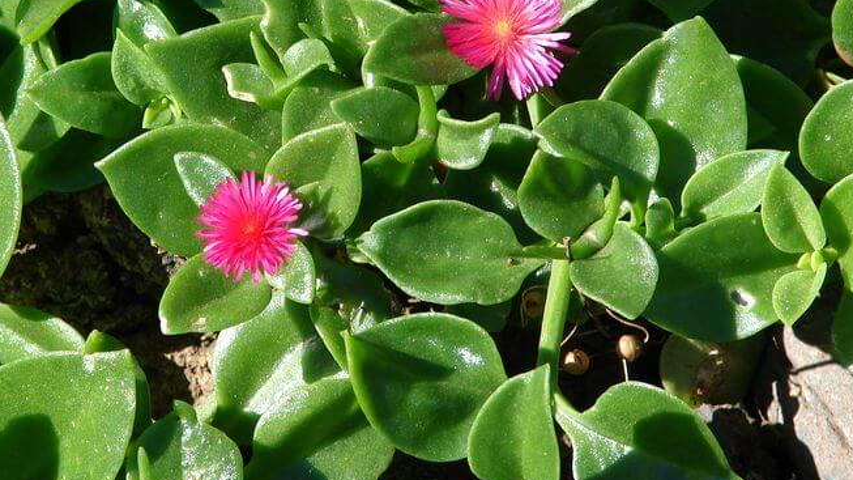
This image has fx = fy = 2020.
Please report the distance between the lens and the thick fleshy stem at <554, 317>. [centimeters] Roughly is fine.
25 centimeters
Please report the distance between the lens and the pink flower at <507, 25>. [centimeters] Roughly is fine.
25 centimeters
